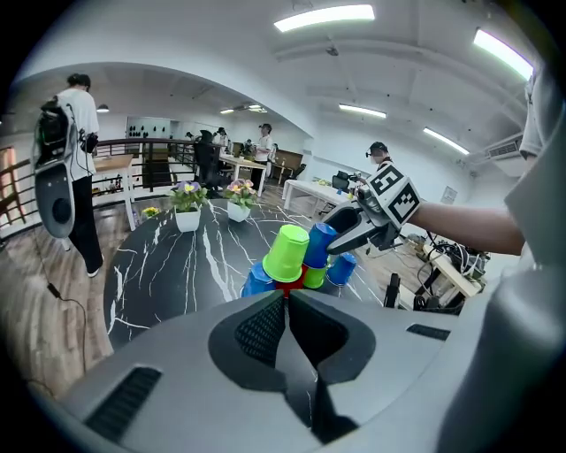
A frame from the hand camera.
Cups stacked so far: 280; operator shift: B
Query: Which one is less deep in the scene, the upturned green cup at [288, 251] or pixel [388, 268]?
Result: the upturned green cup at [288, 251]
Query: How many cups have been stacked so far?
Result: So far, 280 cups have been stacked.
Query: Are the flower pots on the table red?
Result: No, they're white.
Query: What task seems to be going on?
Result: Someone seems to be stacking or unstacking colourful cups with hand-held grippers.
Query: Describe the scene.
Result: A round dark table with white veining holds a group of colourful cups and two white pots of flowers. A gripper with a black-and-white square marker reaches in from the right, held by someone's arm. Several people stand around the bright room, which has white walls, a wood-look floor and long ceiling lights.
